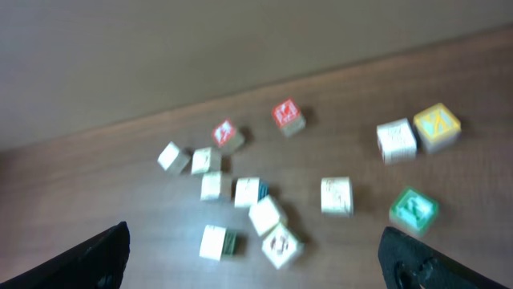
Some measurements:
(1) I need the distance between the fingertips and the green-faced cube @ (414, 209).
Solution: 206 mm
(2) from the fingertips, is the football cube @ (252, 189) under 500 mm away
(yes/no)
Solution: Yes
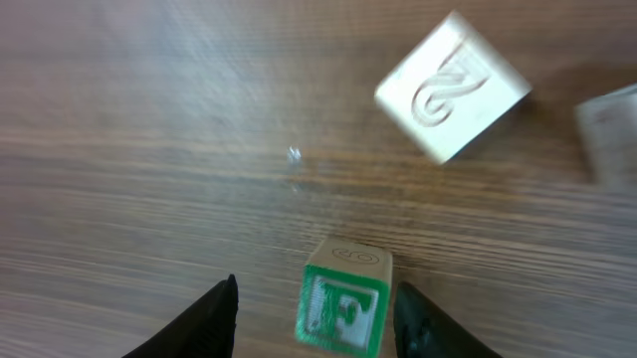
(3) I need the distance between the fingertips and the green-faced cube.
Solution: 18 mm
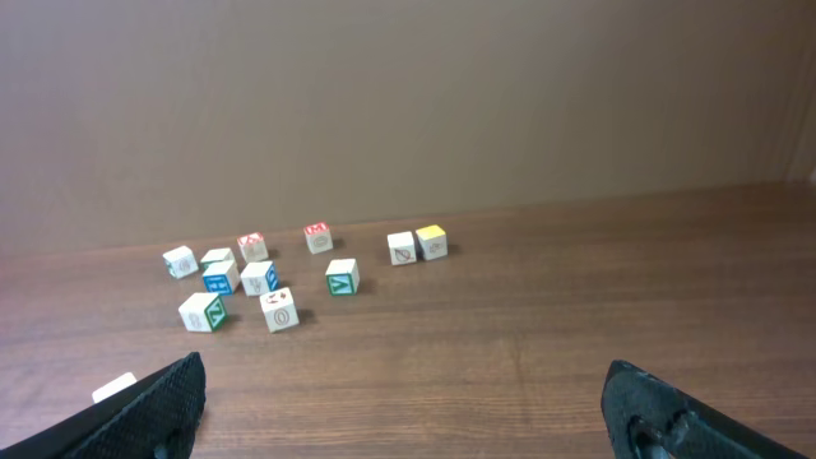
(4) I need the distance between the fingertips and the green-faced cube @ (202, 311).
Solution: 388 mm
